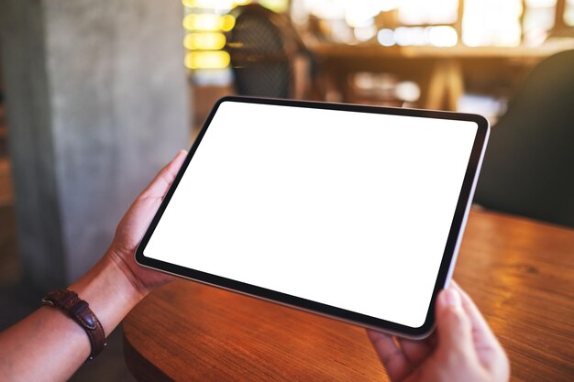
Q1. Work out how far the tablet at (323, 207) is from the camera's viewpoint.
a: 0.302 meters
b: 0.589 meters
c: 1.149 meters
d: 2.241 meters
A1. b

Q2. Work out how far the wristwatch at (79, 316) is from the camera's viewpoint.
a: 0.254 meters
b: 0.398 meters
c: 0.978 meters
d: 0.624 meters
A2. d

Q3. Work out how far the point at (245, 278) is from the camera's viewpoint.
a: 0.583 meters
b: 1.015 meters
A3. a

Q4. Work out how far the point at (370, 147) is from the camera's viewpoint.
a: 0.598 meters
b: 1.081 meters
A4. a

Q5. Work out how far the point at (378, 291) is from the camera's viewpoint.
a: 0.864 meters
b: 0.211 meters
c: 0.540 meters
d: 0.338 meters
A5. c

